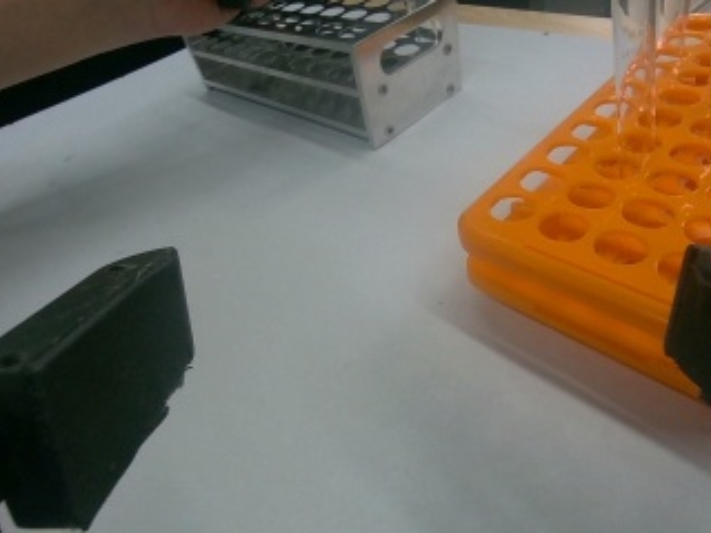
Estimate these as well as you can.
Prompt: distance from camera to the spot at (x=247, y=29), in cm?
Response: 37.2

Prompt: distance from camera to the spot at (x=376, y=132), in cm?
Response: 33.5

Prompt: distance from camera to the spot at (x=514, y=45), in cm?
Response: 42.2

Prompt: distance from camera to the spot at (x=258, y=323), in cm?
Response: 24.6

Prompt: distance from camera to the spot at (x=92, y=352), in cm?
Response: 6.6

